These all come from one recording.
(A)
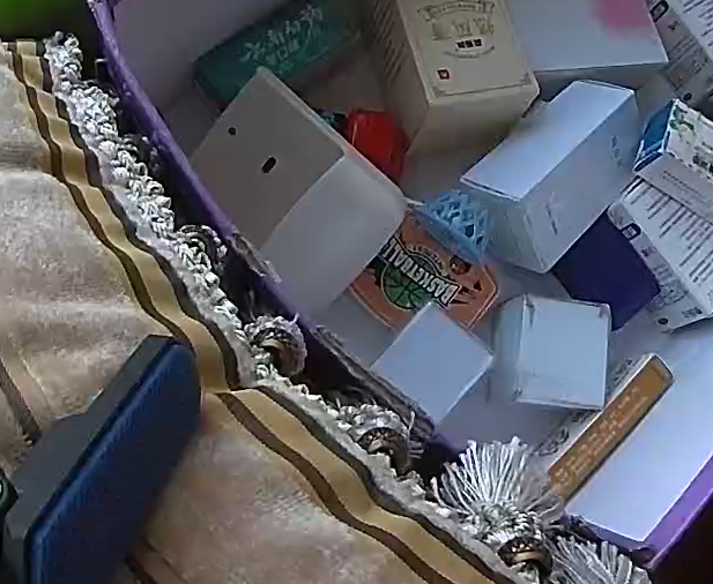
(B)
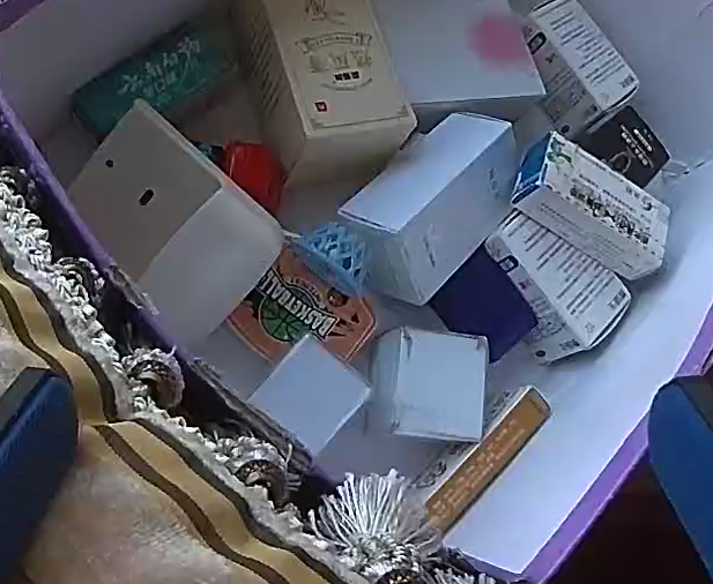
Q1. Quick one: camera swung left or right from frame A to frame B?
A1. right

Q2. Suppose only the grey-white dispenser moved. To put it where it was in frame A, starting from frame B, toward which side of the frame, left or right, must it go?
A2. right

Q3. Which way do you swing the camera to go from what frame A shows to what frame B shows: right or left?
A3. right

